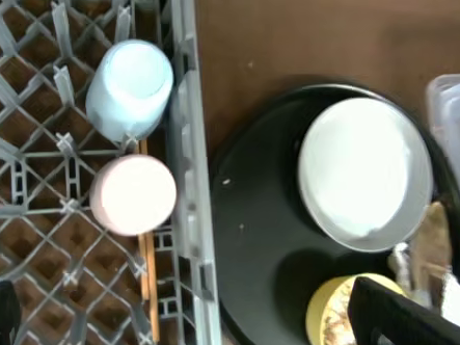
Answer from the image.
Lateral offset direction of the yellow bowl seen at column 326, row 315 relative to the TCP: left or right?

Right.

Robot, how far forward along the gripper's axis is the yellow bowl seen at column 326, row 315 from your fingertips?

187 mm.

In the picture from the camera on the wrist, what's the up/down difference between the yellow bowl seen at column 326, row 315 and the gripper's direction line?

Down: 218 mm.

